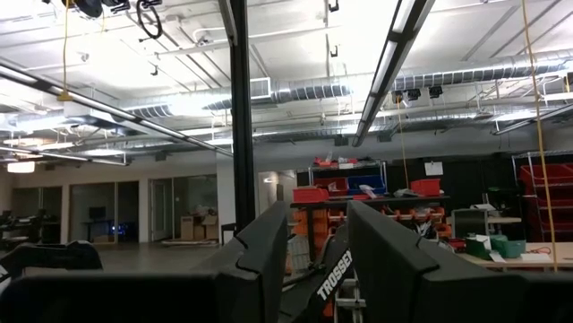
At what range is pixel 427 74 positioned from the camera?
3537 millimetres

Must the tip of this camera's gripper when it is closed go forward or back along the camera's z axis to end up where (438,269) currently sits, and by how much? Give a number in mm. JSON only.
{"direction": "back", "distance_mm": 53}

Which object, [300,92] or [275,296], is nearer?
[275,296]

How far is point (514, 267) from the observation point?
6.209ft

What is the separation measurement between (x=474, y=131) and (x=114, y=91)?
579.3 centimetres

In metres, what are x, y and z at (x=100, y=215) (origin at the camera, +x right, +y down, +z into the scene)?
(-3.490, 0.989, 5.314)

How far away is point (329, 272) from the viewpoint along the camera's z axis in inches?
16.52

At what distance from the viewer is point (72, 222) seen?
5.296 meters

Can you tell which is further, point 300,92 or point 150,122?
point 150,122

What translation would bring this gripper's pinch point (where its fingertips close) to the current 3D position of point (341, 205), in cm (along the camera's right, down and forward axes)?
(42.5, 32.5, 223.1)

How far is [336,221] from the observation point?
2.323 meters

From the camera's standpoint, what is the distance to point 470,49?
3543mm

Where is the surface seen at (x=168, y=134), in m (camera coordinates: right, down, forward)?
(-1.936, -0.462, 4.662)

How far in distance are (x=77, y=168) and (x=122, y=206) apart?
1175mm

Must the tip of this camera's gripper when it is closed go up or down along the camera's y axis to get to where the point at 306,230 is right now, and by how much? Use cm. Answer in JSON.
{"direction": "down", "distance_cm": 58.5}

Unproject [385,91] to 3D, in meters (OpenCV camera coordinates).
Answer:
(0.987, -0.723, 2.905)

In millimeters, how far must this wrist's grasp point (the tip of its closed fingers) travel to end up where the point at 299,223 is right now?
2616

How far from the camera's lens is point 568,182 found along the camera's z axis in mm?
3525

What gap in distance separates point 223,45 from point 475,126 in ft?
14.553

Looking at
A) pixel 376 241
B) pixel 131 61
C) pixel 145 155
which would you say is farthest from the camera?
pixel 145 155

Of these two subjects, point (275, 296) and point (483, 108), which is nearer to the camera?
point (275, 296)

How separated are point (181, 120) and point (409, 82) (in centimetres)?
355.9

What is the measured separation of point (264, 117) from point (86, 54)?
2635 mm

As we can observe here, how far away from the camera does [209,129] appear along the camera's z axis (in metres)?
5.057

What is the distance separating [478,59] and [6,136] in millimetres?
7381

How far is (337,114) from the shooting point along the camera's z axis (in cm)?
494.6

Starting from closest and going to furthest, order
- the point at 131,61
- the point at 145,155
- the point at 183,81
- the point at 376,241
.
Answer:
1. the point at 376,241
2. the point at 131,61
3. the point at 183,81
4. the point at 145,155
